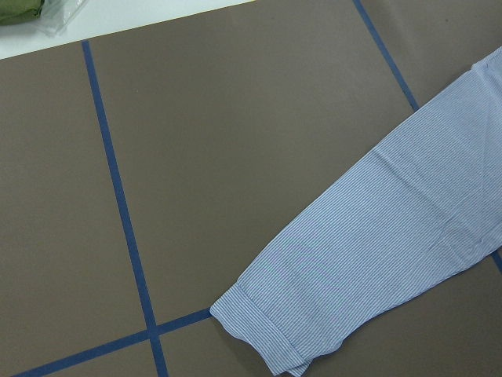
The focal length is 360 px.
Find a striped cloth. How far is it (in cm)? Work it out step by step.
Location: (412, 216)
Endpoints: (349, 171), (439, 282)
Apparent size = sqrt((439 - 349)**2 + (282 - 171)**2) = 143 px
True size ~ 16.2 cm
Depth = focal length * true size / apparent size = 360 * 16.2 / 143 = 40.8 cm
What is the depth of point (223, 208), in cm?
43.2
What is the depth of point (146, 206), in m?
0.428
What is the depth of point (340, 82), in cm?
49.9
